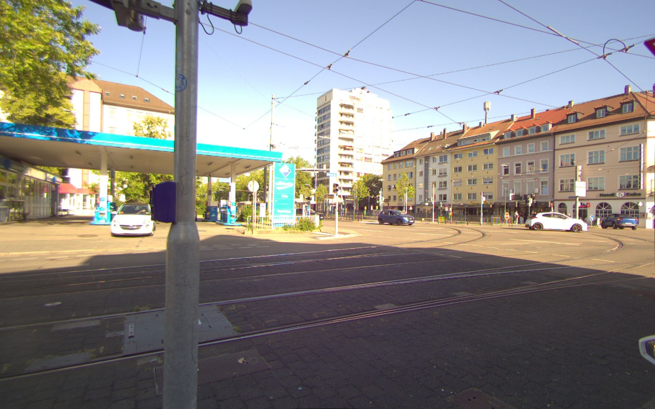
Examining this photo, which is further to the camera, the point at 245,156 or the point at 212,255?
the point at 245,156

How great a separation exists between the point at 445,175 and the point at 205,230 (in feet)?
211

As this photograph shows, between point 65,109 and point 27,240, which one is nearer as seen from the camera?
point 27,240

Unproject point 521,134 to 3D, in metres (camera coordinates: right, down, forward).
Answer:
(33.36, -12.10, 58.58)

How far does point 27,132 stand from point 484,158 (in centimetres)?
6664

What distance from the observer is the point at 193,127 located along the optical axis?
1690 millimetres

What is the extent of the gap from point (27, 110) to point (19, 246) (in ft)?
135

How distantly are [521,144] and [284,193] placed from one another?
54.5 m

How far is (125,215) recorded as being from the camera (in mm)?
15444

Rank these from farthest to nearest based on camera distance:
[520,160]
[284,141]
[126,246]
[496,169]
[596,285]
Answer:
[496,169] > [520,160] > [284,141] > [126,246] > [596,285]

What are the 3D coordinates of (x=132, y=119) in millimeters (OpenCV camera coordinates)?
(-29300, -12542, 49947)

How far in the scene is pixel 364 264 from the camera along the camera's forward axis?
812 cm

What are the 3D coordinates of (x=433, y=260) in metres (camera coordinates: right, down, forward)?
(2.72, 1.35, 8.86)

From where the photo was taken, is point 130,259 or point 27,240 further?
point 27,240

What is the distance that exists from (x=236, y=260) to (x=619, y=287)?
7972mm

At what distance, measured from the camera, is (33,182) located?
2842 centimetres

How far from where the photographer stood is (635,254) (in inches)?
421

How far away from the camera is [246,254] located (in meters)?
9.52

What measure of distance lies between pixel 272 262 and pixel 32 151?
24.7m

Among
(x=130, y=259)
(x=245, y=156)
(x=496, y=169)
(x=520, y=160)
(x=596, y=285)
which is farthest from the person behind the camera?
(x=496, y=169)

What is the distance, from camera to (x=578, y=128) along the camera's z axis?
5173cm

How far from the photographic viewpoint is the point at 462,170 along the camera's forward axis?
6974 centimetres

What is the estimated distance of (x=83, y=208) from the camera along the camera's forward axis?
41.0 metres
